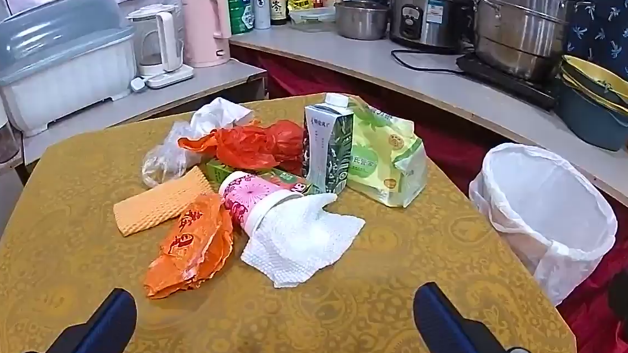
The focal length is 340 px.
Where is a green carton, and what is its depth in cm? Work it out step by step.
Pixel: (329, 147)
Endpoints: (303, 141), (351, 143)
Span in the image = √((351 - 303)² + (143 - 141)²) = 48 px
True span ≈ 5.9 cm
Distance = focal length × true span / span in the image = 340 × 5.9 / 48 = 41.8 cm
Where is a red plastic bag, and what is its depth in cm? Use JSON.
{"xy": [255, 145], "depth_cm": 41.4}
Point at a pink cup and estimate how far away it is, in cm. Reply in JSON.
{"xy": [249, 200], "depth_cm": 36.4}
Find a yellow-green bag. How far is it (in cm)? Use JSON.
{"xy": [387, 156], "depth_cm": 41.0}
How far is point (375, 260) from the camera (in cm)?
35.5
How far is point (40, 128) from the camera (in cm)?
72.1
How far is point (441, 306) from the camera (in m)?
0.090
